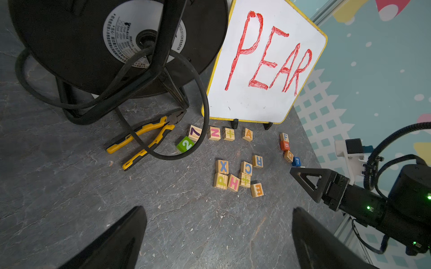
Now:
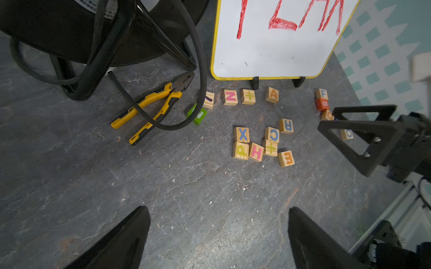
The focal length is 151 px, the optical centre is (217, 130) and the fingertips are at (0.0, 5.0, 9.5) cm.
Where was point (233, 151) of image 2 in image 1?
[215, 181]
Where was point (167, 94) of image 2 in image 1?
[161, 125]
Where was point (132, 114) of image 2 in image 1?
[128, 141]
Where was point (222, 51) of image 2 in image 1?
[213, 97]
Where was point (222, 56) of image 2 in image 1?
[212, 101]
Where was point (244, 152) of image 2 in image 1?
[223, 183]
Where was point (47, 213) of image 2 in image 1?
[22, 239]
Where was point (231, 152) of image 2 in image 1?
[212, 182]
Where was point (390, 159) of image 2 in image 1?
[329, 191]
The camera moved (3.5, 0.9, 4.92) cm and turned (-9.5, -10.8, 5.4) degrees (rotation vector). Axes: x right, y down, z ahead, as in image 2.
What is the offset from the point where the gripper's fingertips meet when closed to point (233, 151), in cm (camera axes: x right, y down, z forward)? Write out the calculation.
Same point in image 1: (215, 181)
Lens distortion: small, but non-square pixels can throw off triangulation
Depth: about 30.2 cm
Right of the camera: about 3.3 cm
Down from the camera: about 4.0 cm
Offset = (right, down, depth) - fingertips = (3.3, 4.0, 30.2) - (0.0, 5.0, 9.5) = (3.3, -1.0, 20.7) cm
If I closed now, would that point be between the fingertips? no
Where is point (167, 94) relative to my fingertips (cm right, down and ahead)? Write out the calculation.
Same point in image 1: (161, 125)
Lens distortion: small
Without the rotation = (161, 125) rotated by (9.5, 10.8, -5.4) degrees = (190, 104)
Shift in x = 190 - 167 = 23 px
Pixels from centre = 190 - 217 = -27 px
Depth = (focal length * move right - pixels from centre * move ahead) / shift = (151 * 3.5 - (-27) * 4.92) / 23 = (528.5 - (-132.84)) / 23 = 661.34 / 23 = 28.8 cm
Right of the camera: about -9.6 cm
Down from the camera: about -6.5 cm
Offset = (right, down, depth) - fingertips = (-9.6, -6.5, 28.8) - (0.0, 5.0, 9.5) = (-9.6, -11.5, 19.3) cm
If I closed now, would that point be between the fingertips? no
